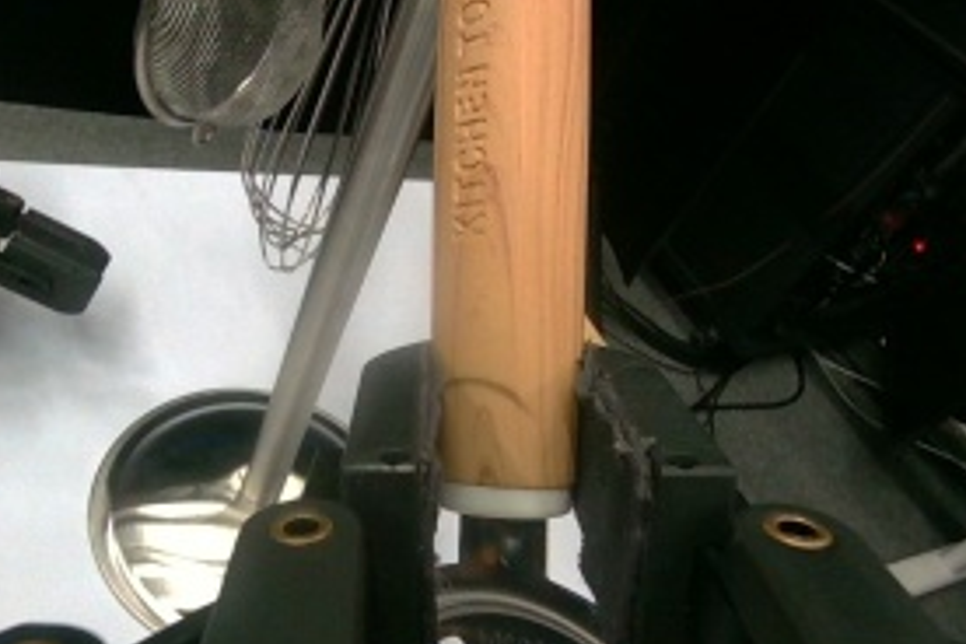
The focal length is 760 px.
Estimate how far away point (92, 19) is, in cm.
126.9
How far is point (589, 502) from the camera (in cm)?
9.0
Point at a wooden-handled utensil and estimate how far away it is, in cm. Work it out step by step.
Pixel: (512, 222)
Endpoints: (435, 239), (586, 239)
Apparent size = 586 - 435 = 151 px
True size ≈ 2.0 cm
Distance from the camera = focal length · true size / apparent size = 760 · 2.0 / 151 = 10.1 cm
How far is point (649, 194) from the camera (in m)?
1.652
